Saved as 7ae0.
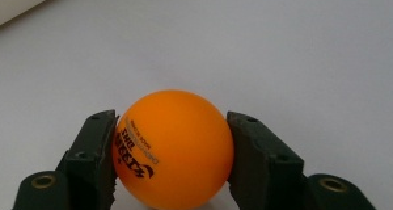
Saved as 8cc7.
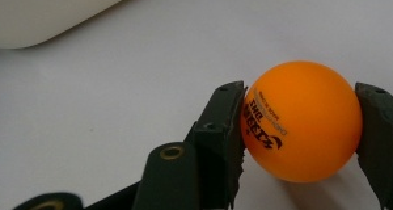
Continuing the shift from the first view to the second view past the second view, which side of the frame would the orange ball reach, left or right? right
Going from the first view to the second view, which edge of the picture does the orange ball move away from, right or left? left
